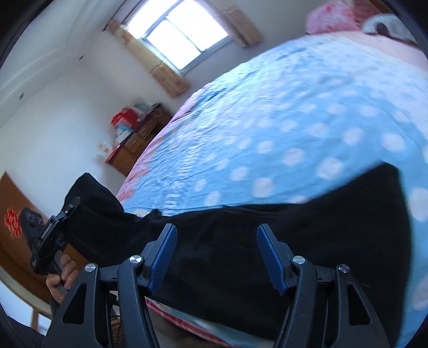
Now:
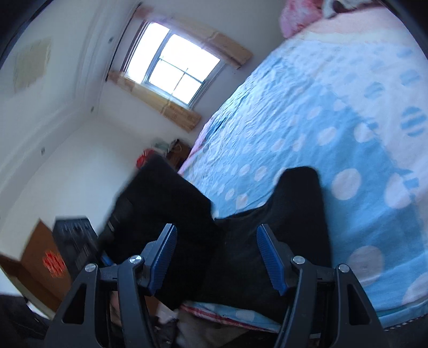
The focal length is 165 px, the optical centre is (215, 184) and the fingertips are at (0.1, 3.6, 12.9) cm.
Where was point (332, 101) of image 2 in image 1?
[391, 108]
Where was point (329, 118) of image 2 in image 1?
[391, 124]
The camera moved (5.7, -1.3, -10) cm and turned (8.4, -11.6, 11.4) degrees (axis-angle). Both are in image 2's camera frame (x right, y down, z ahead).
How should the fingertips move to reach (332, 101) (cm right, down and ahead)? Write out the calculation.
In image 1: (391, 108)
Lens distortion: too large to triangulate
Depth by eye ≈ 17.2 cm
Right of the camera ≈ 17.1 cm
Down from the camera ≈ -12.1 cm
Offset = (right, down, depth) − fingertips = (17.1, -12.1, 17.2) − (0.1, 3.6, 12.9) = (17.0, -15.7, 4.3) cm
Between the fingers? no
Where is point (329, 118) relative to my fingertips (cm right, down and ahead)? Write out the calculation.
In image 1: (391, 124)
Lens distortion: too large to triangulate
Depth by eye ≈ 16.8 cm
Right of the camera ≈ 15.2 cm
Down from the camera ≈ -8.8 cm
Offset = (right, down, depth) − fingertips = (15.2, -8.8, 16.8) − (0.1, 3.6, 12.9) = (15.1, -12.4, 3.9) cm
Between the fingers? no
